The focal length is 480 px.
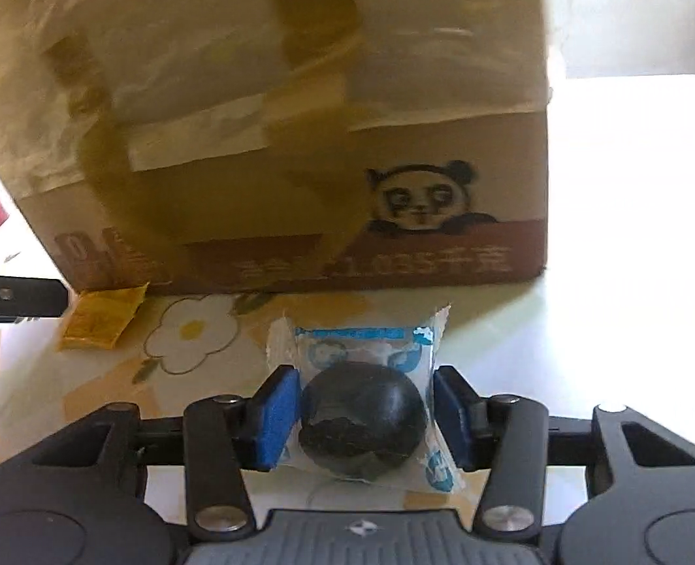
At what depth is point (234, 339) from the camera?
0.756ft

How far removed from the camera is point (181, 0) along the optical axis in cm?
14.5

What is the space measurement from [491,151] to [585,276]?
7.9 centimetres

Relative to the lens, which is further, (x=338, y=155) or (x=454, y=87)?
(x=338, y=155)

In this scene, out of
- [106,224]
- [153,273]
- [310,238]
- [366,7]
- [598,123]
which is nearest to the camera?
[366,7]

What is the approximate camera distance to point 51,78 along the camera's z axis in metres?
0.175

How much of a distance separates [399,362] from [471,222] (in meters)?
0.080

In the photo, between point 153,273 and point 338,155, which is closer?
point 338,155

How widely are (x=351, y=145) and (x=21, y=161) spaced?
0.186 m

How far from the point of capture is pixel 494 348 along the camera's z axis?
18.9 cm

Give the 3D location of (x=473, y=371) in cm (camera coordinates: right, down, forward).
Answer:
(4.9, 3.5, 18.4)

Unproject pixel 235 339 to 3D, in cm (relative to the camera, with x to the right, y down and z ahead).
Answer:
(-5.4, 2.8, 23.0)

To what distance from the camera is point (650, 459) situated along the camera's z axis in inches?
2.81

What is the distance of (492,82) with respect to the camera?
14.9 centimetres

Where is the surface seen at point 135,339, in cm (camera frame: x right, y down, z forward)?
(-11.6, 3.2, 24.8)

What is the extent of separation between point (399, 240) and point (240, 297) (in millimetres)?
95

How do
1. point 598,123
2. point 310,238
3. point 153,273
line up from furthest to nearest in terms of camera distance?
1. point 598,123
2. point 153,273
3. point 310,238

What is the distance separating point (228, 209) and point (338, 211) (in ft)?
0.162

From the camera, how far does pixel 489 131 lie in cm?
16.2

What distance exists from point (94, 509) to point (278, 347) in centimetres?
10.2

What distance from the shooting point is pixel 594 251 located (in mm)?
211

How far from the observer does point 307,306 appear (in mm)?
235

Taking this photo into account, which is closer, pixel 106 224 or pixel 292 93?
pixel 292 93
